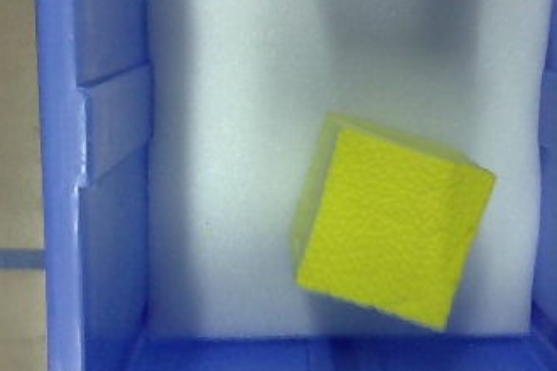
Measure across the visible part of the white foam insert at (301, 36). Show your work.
True span ≈ 17.1 cm
Endpoints: (151, 36), (546, 36)
Span in pixels = 546 - 151 = 395 px
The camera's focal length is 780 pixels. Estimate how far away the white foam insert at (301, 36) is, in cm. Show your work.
Depth = focal length × true span / span in pixels = 780 × 17.1 / 395 = 33.8 cm
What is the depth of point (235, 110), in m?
0.339
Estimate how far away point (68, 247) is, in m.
0.239
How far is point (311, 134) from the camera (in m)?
0.341
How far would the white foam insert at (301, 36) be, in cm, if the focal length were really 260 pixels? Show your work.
Depth = focal length × true span / span in pixels = 260 × 17.1 / 395 = 11.3 cm
